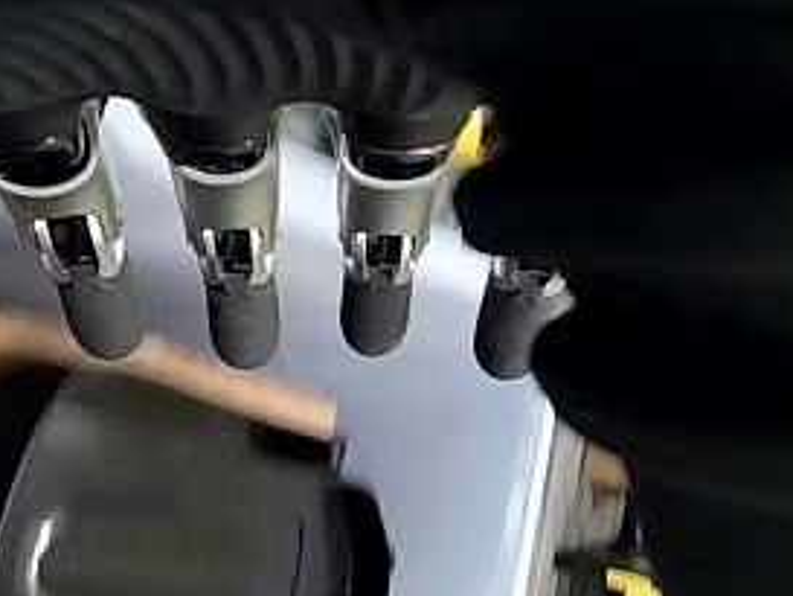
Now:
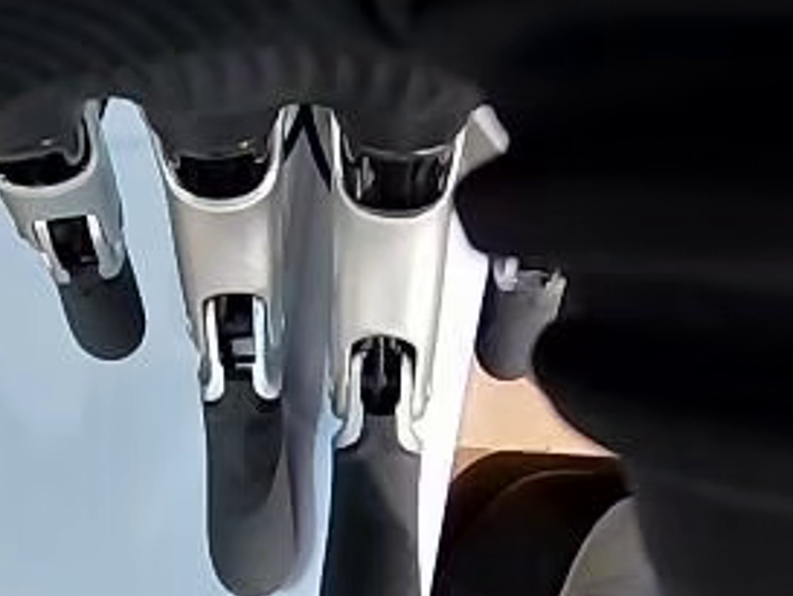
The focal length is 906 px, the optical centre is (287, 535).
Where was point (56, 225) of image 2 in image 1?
on the gripper
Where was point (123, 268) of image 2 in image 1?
on the gripper
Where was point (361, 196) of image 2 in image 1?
on the gripper
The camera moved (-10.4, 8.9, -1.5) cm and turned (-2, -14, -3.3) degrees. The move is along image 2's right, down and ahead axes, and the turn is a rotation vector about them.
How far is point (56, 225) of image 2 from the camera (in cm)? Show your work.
Match in image 1: it moves with the camera, so can't triangulate
Depth by eye ≈ 13.7 cm
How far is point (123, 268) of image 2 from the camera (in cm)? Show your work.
Match in image 1: it moves with the camera, so can't triangulate
Depth by eye ≈ 14.9 cm
